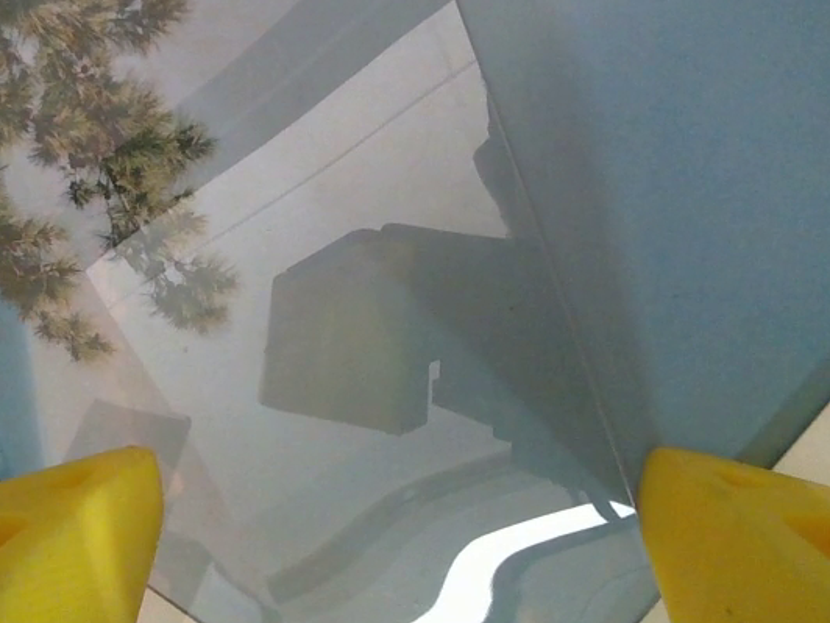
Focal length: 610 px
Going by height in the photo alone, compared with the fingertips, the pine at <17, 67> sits higher.
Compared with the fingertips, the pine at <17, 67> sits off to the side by 0.07 metres left.
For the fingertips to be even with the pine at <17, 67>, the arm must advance 0.04 metres.
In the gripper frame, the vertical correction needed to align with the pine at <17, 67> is 0.05 metres up.
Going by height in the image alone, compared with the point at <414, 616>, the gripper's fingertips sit higher.
